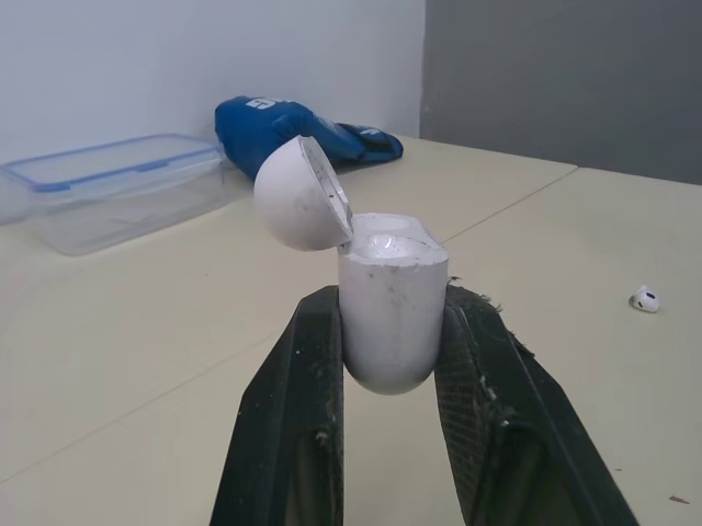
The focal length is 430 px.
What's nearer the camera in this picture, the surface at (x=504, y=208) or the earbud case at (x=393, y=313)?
earbud case at (x=393, y=313)
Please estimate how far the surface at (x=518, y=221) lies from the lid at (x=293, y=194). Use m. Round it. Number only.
0.43
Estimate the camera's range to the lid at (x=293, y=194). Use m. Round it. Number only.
0.07
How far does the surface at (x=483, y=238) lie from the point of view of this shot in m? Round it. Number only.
0.42
